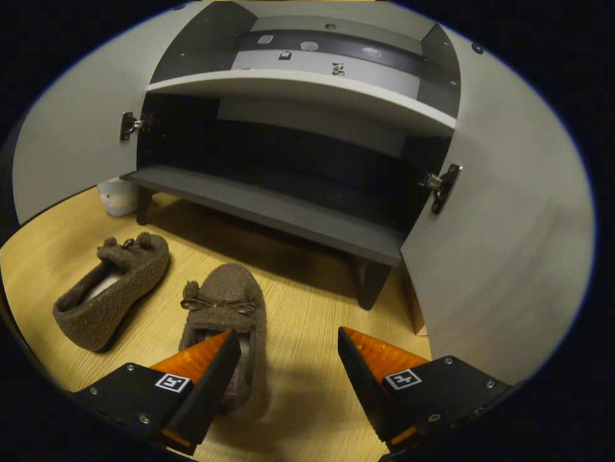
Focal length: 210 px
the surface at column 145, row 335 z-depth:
139 mm.
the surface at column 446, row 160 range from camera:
173 mm.
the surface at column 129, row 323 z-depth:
140 mm.
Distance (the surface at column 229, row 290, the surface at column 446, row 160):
275 mm.
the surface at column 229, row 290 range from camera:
176 mm.
